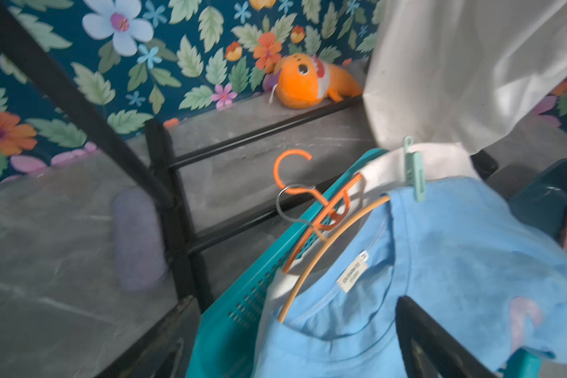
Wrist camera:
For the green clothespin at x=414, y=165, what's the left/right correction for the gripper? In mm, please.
Right by 140 mm

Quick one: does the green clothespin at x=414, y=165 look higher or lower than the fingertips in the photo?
Higher

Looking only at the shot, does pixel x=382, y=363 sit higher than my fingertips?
No

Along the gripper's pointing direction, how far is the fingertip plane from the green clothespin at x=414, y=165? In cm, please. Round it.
19 cm

